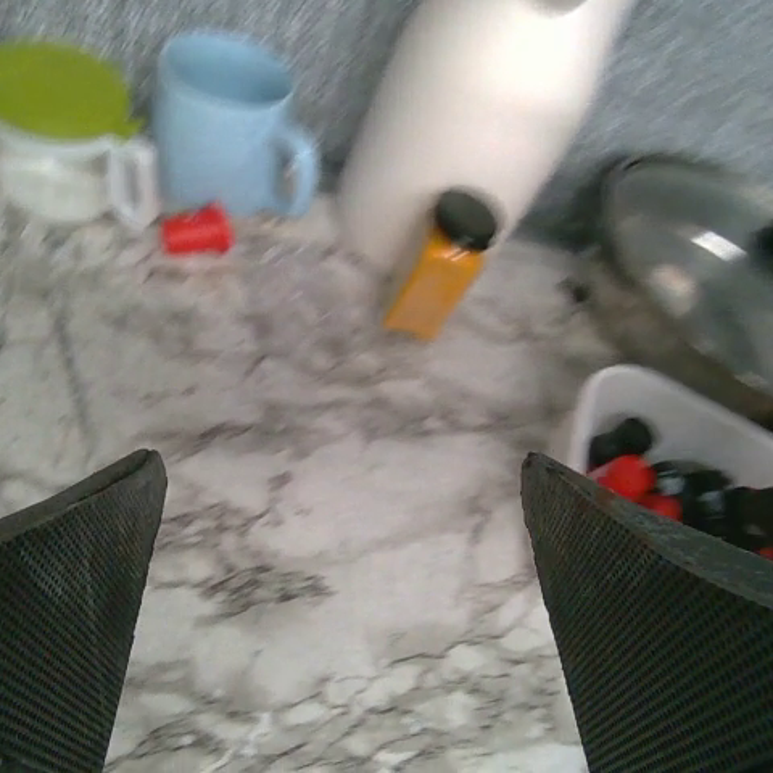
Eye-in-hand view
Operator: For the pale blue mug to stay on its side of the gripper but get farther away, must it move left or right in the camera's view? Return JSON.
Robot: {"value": "left"}
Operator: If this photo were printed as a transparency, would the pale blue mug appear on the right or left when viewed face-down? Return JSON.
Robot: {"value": "right"}
